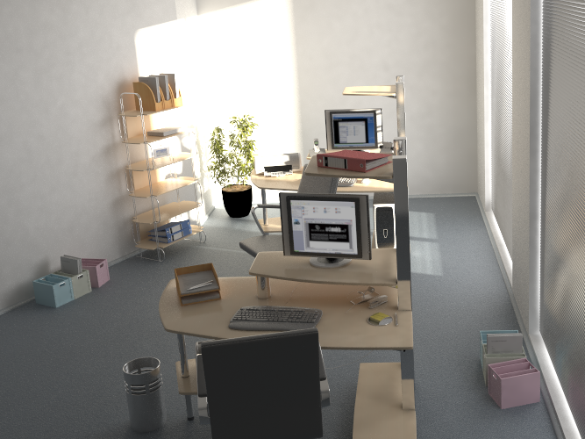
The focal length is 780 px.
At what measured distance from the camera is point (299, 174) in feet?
23.5

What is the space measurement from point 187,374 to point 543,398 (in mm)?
2092

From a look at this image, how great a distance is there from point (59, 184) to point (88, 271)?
2.57ft

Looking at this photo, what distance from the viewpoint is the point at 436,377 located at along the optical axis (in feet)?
16.1

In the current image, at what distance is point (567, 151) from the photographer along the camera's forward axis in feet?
13.1

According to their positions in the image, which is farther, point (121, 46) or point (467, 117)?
point (467, 117)

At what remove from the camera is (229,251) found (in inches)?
295

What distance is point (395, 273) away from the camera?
4238 mm

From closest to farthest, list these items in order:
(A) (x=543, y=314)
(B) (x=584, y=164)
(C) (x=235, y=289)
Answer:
(B) (x=584, y=164) < (C) (x=235, y=289) < (A) (x=543, y=314)

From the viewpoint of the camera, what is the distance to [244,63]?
855 centimetres

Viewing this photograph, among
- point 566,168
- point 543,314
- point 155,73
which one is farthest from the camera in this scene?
point 155,73

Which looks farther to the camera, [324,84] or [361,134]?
[324,84]

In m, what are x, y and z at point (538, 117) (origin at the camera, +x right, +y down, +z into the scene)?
(1.55, -0.64, 4.78)

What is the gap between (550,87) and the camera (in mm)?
4421

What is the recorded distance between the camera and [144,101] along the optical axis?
714 cm

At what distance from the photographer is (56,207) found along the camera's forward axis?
681cm

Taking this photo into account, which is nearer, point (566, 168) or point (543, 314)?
point (566, 168)

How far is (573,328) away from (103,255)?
4559mm

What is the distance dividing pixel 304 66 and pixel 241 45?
727 mm

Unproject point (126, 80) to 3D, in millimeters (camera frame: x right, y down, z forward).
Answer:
(-1528, -1288, 7269)

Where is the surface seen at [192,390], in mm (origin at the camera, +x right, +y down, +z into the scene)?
(-554, 950, 4465)

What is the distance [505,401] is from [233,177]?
16.8ft

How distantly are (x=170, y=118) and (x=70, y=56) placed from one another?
4.35 ft
